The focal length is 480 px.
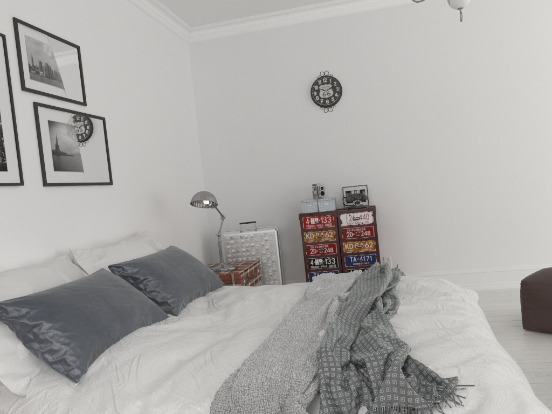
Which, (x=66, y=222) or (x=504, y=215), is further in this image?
(x=504, y=215)

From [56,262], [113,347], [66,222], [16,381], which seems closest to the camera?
[16,381]

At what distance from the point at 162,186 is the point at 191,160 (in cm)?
81

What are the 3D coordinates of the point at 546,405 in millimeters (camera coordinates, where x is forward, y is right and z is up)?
(2352, 1333, -977)

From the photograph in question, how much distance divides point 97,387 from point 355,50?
410 cm

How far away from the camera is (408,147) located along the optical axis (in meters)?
4.81

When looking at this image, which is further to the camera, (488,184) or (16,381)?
(488,184)

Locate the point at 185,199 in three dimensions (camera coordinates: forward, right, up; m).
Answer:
(4.73, -0.90, 0.07)

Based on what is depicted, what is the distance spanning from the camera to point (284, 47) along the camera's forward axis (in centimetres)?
502

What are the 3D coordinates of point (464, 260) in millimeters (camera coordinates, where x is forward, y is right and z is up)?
(4758, 1875, -528)

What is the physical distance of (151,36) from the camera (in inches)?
171

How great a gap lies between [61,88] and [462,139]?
3603mm

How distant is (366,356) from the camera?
5.25ft

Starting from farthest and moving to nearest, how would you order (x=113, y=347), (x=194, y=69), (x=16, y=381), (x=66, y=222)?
(x=194, y=69) > (x=66, y=222) > (x=113, y=347) > (x=16, y=381)

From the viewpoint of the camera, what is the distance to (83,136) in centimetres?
317

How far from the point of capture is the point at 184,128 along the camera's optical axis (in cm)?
490

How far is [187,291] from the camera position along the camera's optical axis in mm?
2876

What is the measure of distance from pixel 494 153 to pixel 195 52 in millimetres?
3264

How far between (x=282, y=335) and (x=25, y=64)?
81.7 inches

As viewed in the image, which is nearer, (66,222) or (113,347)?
(113,347)

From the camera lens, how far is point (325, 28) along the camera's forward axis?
16.1 feet

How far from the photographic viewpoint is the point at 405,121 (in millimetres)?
4801

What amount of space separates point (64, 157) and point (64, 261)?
0.72 m
